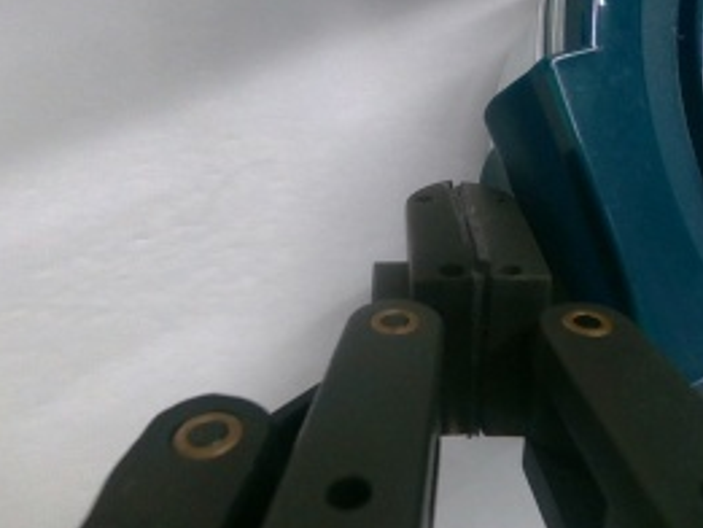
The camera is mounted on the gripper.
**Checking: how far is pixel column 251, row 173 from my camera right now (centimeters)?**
About 13.4 centimeters from the camera.

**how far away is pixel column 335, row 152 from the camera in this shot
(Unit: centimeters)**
The camera is 13.9 centimeters from pixel column 335, row 152.

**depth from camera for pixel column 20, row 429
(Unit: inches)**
I'd estimate 4.6 inches.

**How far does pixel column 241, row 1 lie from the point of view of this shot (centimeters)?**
14.0 centimeters, roughly.

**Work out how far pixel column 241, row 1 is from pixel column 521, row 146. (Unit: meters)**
That's roughly 0.081 meters.

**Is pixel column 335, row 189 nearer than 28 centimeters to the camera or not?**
Yes.

